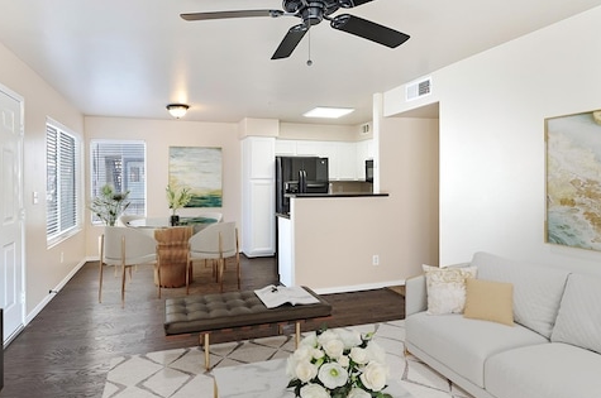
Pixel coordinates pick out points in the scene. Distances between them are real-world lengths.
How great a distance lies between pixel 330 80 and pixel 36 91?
10.5 ft

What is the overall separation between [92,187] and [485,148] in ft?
19.1

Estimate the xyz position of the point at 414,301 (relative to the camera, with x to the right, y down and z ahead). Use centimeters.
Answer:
(87, 80, 298)

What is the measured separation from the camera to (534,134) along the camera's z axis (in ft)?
10.1

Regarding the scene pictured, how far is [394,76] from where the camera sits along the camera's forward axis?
4.14 m

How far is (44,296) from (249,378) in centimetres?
318

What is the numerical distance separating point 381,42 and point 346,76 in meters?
1.83

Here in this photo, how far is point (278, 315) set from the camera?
2.77 meters

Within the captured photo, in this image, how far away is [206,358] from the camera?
8.73 feet

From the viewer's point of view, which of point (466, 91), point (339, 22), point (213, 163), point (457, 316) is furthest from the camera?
point (213, 163)

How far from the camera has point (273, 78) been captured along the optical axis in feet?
13.1

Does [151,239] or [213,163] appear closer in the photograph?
[151,239]

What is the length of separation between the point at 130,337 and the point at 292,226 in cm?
211

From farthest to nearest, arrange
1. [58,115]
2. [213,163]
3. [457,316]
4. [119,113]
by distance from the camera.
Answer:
[213,163], [119,113], [58,115], [457,316]

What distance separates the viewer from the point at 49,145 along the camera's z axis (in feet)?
14.5

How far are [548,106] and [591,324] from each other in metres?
1.59

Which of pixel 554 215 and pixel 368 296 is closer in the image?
pixel 554 215

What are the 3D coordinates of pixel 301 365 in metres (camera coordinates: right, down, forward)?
(0.00, 0.66, 1.49)

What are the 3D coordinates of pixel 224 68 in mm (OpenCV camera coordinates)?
(-777, -1321, 3605)

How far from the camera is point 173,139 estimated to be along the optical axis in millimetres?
6438

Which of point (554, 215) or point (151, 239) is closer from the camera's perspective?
point (554, 215)

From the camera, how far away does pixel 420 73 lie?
4090mm

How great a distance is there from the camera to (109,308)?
150 inches
